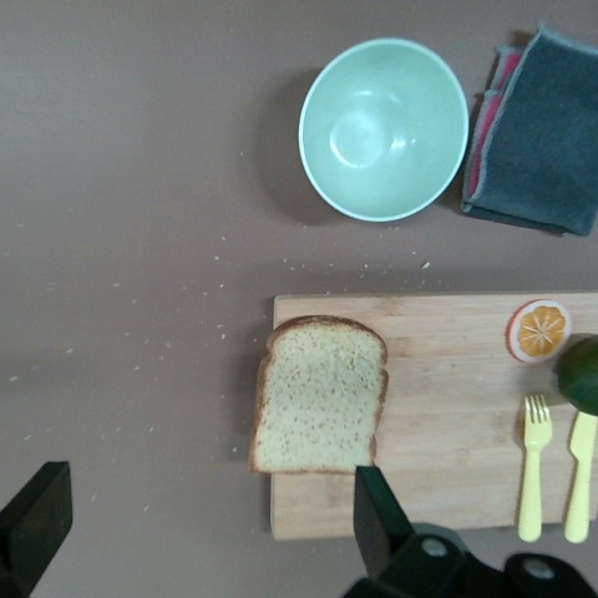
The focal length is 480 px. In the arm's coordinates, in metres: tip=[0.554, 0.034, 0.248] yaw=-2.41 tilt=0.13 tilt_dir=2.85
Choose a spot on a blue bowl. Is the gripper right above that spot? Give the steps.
Blue bowl: pixel (385, 121)
Going straight down, the gripper lands at: (212, 304)
Gap right in the image ≈ 0.135 m
Gap up in the image ≈ 0.145 m
Image right, in the arm's axes = (cos(yaw), sin(yaw)) = (cos(-2.41), sin(-2.41)) = (-0.744, -0.668)
Image up, in the arm's axes = (-sin(yaw), cos(yaw)) = (0.668, -0.744)
Move = gap right × image right + gap up × image up = 0.135 × (-0.744, -0.668) + 0.145 × (0.668, -0.744) = (-0.004, -0.198) m
Goal = tip + move = (0.554, 0.034) + (-0.004, -0.198) = (0.550, -0.164) m
Length of the move = √((-0.004)² + (-0.198)²) = 0.198 m
Lined up (within 0.02 m)? 0.198 ≥ 0.02, so no
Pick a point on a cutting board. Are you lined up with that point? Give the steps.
Cutting board: pixel (449, 435)
Going straight down, the gripper lands at: (212, 304)
Gap right in the image ≈ 0.215 m
Gap up in the image ≈ -0.127 m
Image right, in the arm's axes = (cos(yaw), sin(yaw)) = (cos(-2.41), sin(-2.41)) = (-0.744, -0.668)
Image up, in the arm's axes = (-sin(yaw), cos(yaw)) = (0.668, -0.744)
Move = gap right × image right + gap up × image up = 0.215 × (-0.744, -0.668) + (-0.127) × (0.668, -0.744) = (-0.245, -0.049) m
Goal = tip + move = (0.554, 0.034) + (-0.245, -0.049) = (0.309, -0.015) m
Length of the move = √((-0.245)² + (-0.049)²) = 0.250 m
Lined up (within 0.02 m)? 0.250 ≥ 0.02, so no
